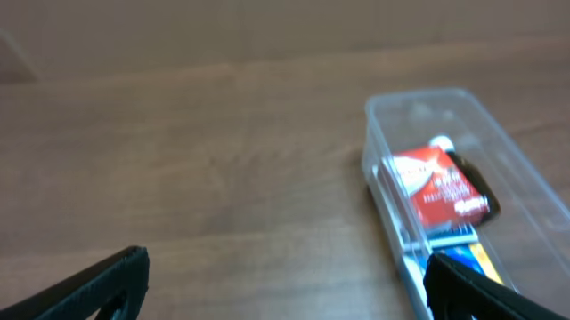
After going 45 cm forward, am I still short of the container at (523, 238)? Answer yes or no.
No.

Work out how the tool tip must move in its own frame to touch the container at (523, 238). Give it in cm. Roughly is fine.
27 cm to the right, 15 cm down and 18 cm forward.

